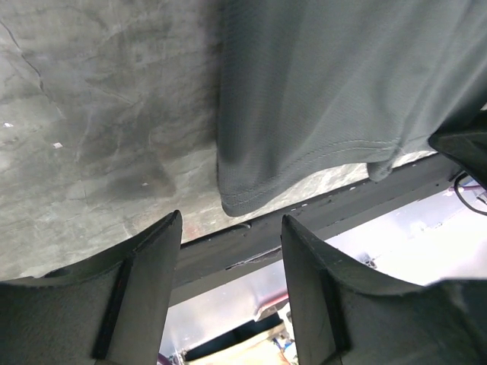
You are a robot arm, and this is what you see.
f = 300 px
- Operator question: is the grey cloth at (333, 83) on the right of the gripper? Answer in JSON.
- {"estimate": true}
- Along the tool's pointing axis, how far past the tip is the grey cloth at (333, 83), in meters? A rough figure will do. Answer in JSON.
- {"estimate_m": 0.04}
